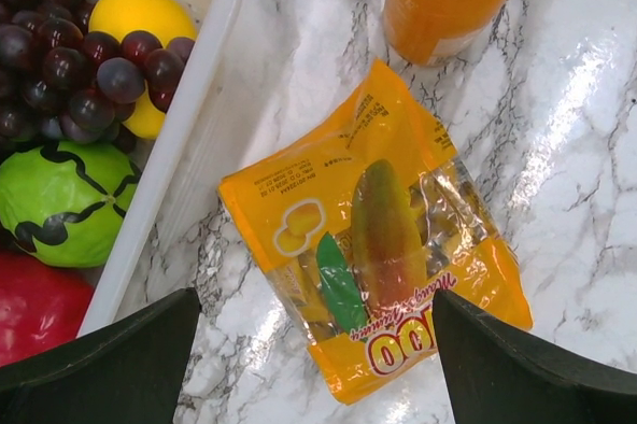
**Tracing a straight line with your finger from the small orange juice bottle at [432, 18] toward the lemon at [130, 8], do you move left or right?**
Left.

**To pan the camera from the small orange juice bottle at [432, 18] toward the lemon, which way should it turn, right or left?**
Left.

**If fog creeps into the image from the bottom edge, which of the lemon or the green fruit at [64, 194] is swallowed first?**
The green fruit.

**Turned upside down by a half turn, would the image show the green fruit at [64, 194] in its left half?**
No.

